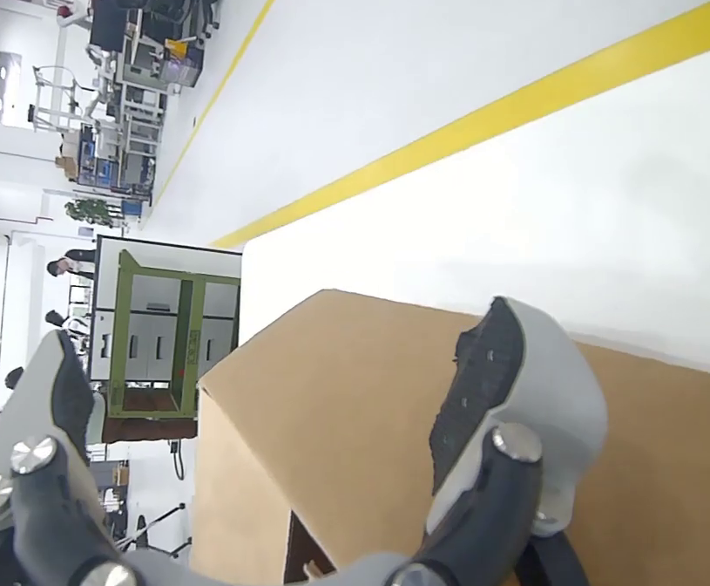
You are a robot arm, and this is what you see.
Measured from the camera, the spot at pixel column 240, row 90 is 293 centimetres away.
Comparing how far the spot at pixel column 604, row 209 and the spot at pixel column 539, row 521 are from the camera, the farther is the spot at pixel column 604, row 209.
The range from the camera to the spot at pixel column 252, row 201 is 250 centimetres.
The Euclidean distance from the spot at pixel column 192, row 39 to the spot at pixel column 604, row 209 measures 466 centimetres.
The spot at pixel column 395, row 16 sits 155 centimetres from the camera.
The distance between the lens and the spot at pixel column 192, row 39 is 383 centimetres.
The estimated depth of the spot at pixel column 537, row 408 from the camera is 8 centimetres.
